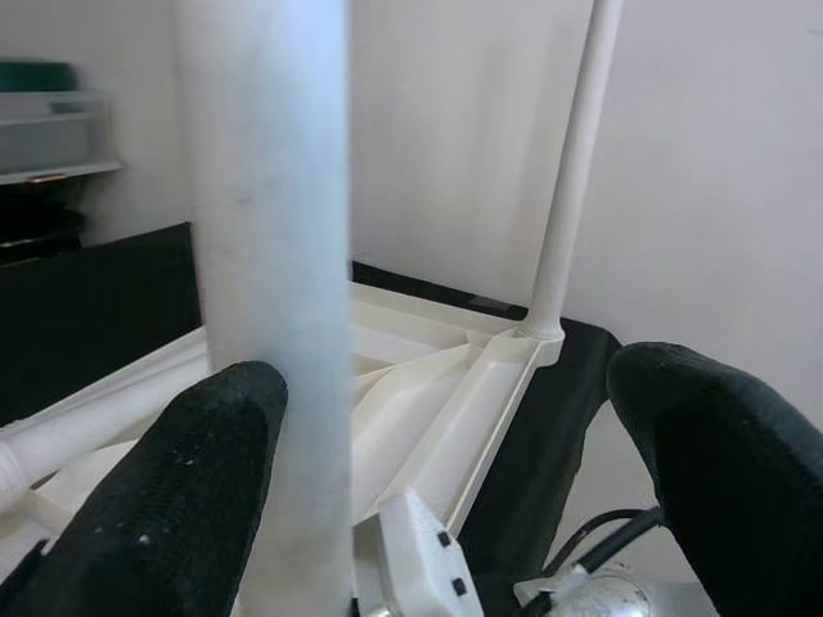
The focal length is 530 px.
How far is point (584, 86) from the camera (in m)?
0.550
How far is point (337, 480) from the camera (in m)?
0.118
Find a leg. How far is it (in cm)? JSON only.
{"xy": [264, 259], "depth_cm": 9.4}
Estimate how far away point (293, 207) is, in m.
0.092
